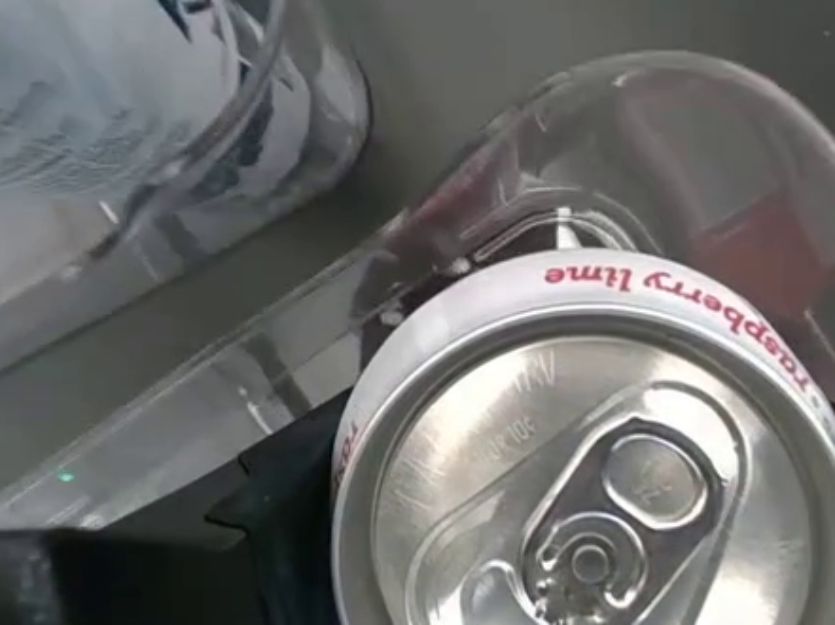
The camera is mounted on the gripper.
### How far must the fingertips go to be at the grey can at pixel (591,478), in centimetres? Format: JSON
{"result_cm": 3.7}

